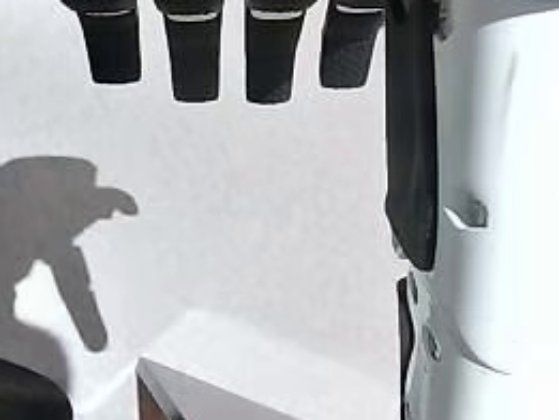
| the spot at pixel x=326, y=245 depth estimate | 680 mm. |
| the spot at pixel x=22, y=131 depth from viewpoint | 577 mm. |
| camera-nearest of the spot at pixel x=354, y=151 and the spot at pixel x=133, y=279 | The spot at pixel x=133, y=279. |
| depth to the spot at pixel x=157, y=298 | 603 mm. |
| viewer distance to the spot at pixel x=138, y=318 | 593 mm. |
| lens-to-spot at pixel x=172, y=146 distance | 632 mm. |
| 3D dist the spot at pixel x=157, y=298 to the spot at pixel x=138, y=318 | 23 mm. |
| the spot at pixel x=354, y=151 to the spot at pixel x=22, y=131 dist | 325 mm. |
